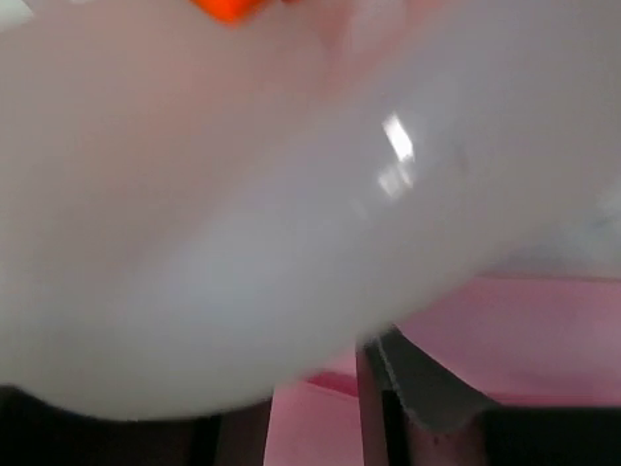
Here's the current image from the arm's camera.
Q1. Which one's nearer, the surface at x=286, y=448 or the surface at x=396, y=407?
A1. The surface at x=396, y=407, I think.

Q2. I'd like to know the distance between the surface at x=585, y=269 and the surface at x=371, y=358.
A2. It's about 0.077 m.

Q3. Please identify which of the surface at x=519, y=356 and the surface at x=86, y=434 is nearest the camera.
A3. That would be the surface at x=86, y=434.

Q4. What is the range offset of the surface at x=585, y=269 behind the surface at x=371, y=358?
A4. 0.041 m behind.

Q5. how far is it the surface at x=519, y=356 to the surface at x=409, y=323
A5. roughly 0.035 m

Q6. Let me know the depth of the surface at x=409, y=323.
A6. It's 0.165 m away.

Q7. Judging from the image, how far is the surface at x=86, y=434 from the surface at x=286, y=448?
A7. Looks like 0.184 m.

